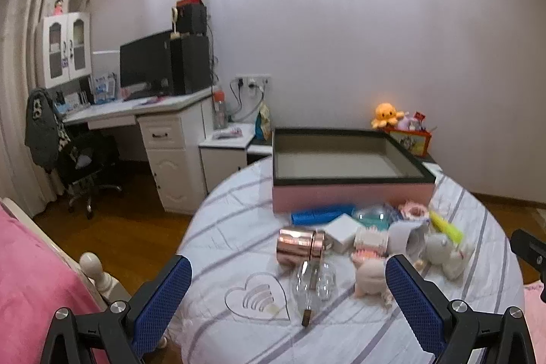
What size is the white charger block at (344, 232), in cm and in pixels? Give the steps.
Physical size ≈ 4.3 cm
Edge pixels: (335, 219), (353, 245)
Apparent size = √((353 − 335)² + (245 − 219)²) = 32 px
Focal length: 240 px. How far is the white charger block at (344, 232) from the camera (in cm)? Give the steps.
Depth = focal length × physical size ÷ apparent size = 240 × 4.3 ÷ 32 = 32.2 cm
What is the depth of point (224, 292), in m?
0.230
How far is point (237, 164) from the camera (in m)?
1.340
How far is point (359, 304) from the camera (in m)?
0.220
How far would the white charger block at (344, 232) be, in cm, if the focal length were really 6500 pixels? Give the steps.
Depth = focal length × physical size ÷ apparent size = 6500 × 4.3 ÷ 32 = 873.4 cm
